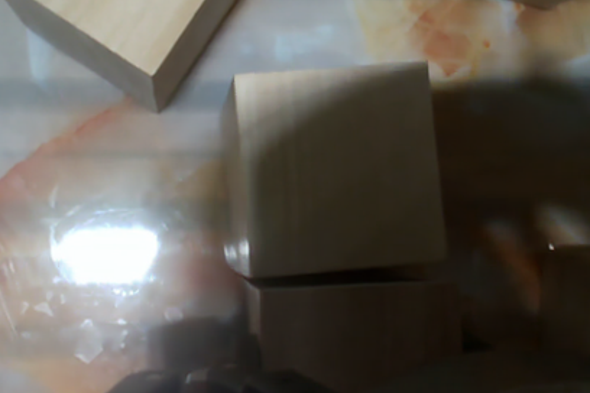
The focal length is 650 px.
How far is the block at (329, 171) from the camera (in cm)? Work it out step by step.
Physical size ≈ 5.9 cm
Edges: (322, 70), (336, 269)
Size in pixels = sqrt((336 - 322)^2 + (269 - 70)^2) = 199 px
Depth = focal length * physical size / size in pixels = 650 * 5.9 / 199 = 19.3 cm
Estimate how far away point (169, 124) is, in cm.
24.7
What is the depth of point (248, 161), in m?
0.190
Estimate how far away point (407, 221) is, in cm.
19.3
